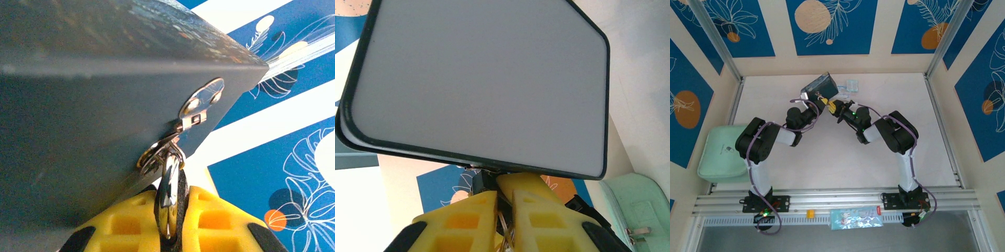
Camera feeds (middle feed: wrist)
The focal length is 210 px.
In this image, the depth of the thin silvery key near (504, 227) is roughly ten centimetres.
